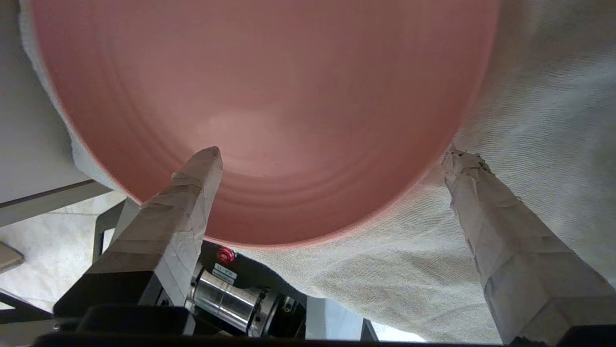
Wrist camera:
Say which is more distant from the camera: the point at x=304, y=86 or the point at x=579, y=170.
Answer: the point at x=304, y=86
Please tell me whether the point at x=372, y=210 or the point at x=15, y=247 is farther from the camera.
Answer: the point at x=15, y=247
Work out how far the white cloth at x=538, y=96 is from the camera's viewpoint.
Answer: 119 mm
between the point at x=457, y=283 and the point at x=29, y=111 which is further from camera
Answer: the point at x=29, y=111
Report the depth value at the point at x=387, y=144.
Answer: 147 mm
How far off is the point at x=372, y=210 from the white cloth at x=538, y=96?
Answer: 82 mm
